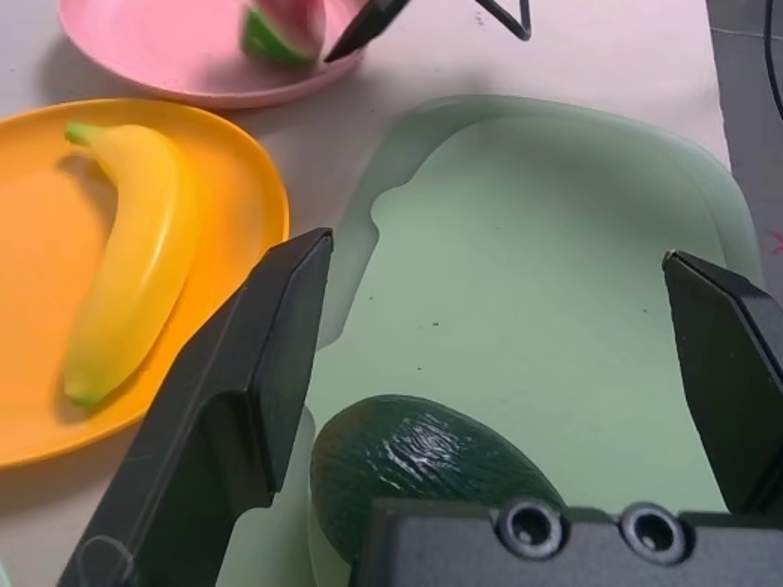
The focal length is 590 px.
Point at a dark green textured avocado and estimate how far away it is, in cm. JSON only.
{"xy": [392, 445], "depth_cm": 17.5}
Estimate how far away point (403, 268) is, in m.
0.30
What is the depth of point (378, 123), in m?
0.37
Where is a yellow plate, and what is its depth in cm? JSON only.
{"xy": [42, 201], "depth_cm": 30.9}
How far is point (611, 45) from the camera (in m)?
0.45
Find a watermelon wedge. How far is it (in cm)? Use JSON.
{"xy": [282, 32], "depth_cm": 36.9}
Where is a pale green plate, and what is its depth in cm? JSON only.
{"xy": [499, 294], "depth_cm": 29.3}
